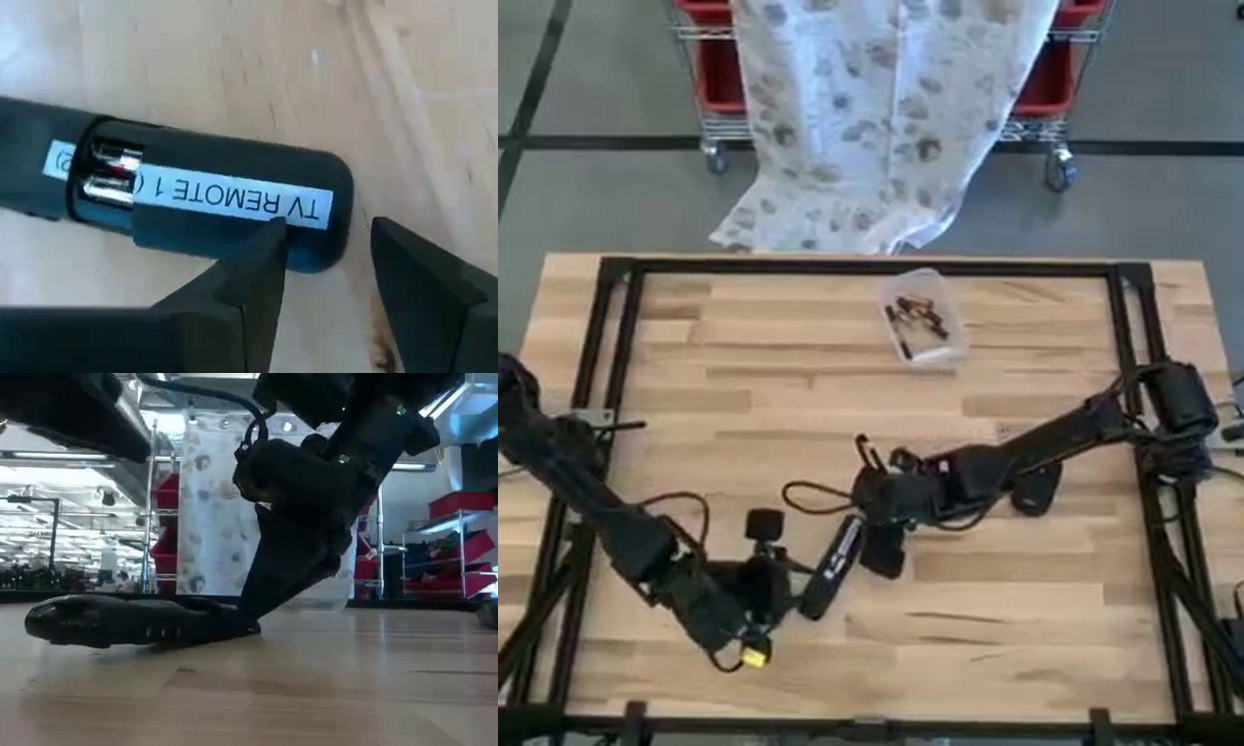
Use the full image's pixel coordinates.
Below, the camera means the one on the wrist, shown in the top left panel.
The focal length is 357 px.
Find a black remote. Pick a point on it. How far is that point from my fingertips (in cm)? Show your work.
Where the fingertips would meet: at (331, 237), depth ≈ 10.9 cm
Black remote: at (158, 198), depth ≈ 10.9 cm
Forward = object depth - fingertip depth = 10.9 - 10.9 = 0.0 cm
Right of the fingertips ≈ -5.3 cm
Down from the fingertips ≈ -1.2 cm
Straight-line distance = √(forward² + right² + down²) = √(0.0² + (-5.3)² + (-1.2)²) = 5.4 cm
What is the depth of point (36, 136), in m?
0.117
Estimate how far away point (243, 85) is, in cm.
13.9
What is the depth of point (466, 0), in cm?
12.8
